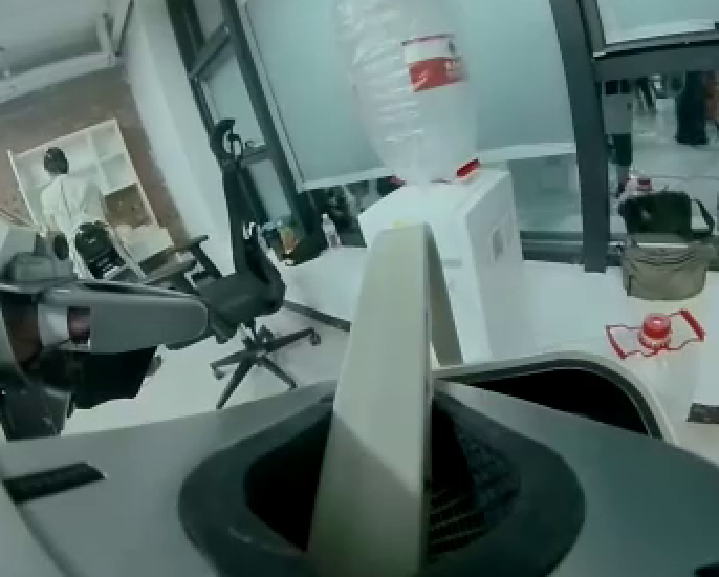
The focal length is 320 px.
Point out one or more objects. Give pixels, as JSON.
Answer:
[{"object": "white strip", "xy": [390, 376]}]

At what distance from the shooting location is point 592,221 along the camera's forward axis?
2.817 feet

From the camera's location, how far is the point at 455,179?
2.159 feet

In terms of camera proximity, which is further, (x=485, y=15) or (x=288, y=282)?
(x=288, y=282)

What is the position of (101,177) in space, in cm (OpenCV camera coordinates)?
(-254.0, -95.8, 251.7)

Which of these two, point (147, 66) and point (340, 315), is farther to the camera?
point (147, 66)

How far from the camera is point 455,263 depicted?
64.1cm

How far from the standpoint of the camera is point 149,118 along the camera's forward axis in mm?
2534

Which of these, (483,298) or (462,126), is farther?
(483,298)

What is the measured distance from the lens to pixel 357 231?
1868 millimetres

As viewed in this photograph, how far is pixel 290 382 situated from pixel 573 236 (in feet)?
4.622

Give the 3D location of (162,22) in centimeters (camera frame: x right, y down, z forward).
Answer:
(-176.4, -214.8, 188.1)

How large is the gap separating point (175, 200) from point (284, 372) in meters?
2.461

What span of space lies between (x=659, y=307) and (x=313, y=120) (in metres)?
1.772

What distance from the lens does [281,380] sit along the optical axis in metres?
1.631

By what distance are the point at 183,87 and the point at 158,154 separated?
922mm

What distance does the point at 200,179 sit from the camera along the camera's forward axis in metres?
2.454

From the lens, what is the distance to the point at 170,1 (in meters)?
1.841
